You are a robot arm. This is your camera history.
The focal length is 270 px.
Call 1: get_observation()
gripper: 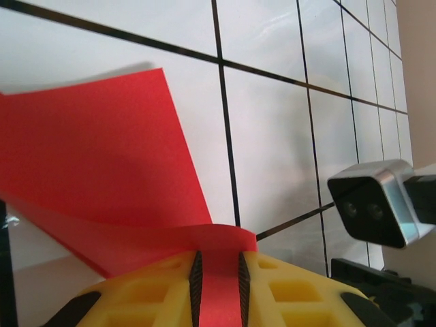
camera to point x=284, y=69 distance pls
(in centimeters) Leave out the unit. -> 19
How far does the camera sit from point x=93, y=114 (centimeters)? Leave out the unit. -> 10
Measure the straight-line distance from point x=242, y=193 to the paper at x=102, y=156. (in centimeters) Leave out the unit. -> 8
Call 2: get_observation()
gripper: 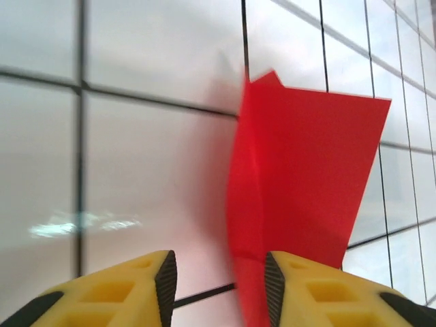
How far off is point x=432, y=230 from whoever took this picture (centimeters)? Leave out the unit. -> 38
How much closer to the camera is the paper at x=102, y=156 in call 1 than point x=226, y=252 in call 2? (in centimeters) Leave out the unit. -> 6
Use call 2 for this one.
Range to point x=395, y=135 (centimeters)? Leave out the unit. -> 33
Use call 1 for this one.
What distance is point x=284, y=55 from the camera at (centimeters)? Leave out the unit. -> 19
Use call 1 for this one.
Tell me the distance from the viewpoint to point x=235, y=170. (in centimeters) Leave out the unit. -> 15
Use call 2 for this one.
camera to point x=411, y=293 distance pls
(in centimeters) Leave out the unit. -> 31
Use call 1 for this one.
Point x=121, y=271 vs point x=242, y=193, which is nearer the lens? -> point x=121, y=271
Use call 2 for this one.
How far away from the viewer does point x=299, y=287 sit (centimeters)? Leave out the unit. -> 7
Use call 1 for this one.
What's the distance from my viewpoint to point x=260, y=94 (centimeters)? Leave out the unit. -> 17
